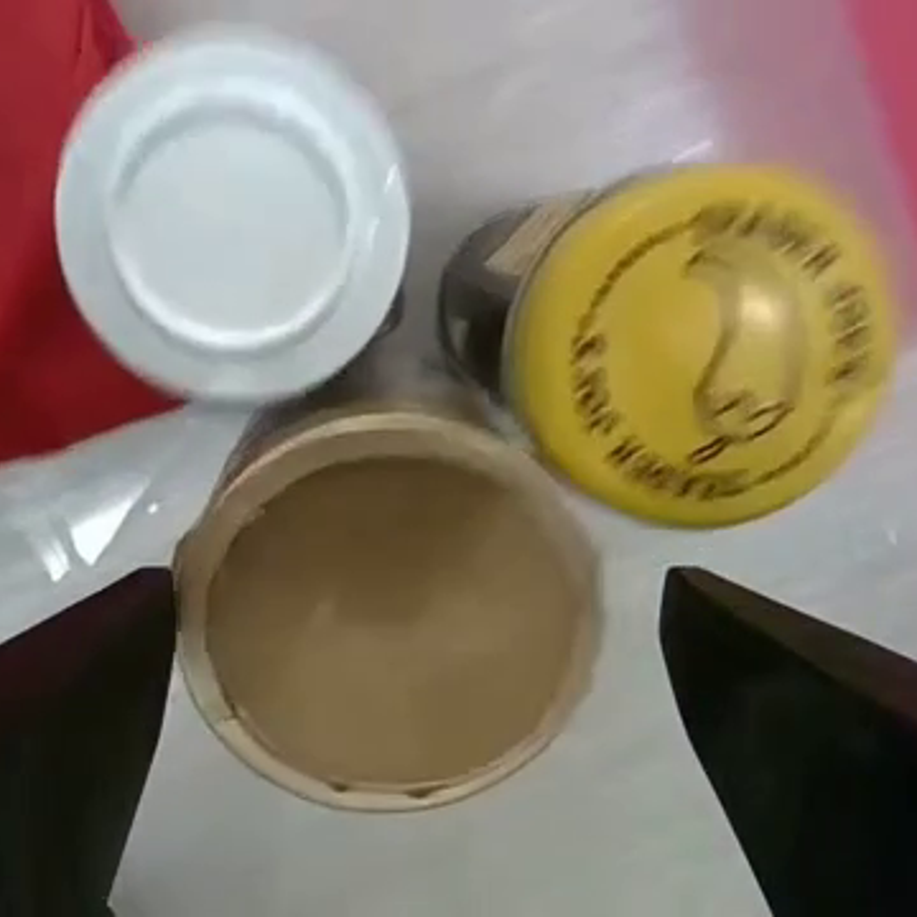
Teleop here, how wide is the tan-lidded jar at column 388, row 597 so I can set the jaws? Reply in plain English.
A gripper closing on the tan-lidded jar at column 388, row 597 needs an opening of about 5.6 cm.

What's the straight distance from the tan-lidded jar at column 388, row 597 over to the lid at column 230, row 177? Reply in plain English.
The estimated distance from the lid at column 230, row 177 to the tan-lidded jar at column 388, row 597 is 5.8 cm.

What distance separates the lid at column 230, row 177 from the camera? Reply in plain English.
The camera is separated from the lid at column 230, row 177 by 10.3 cm.

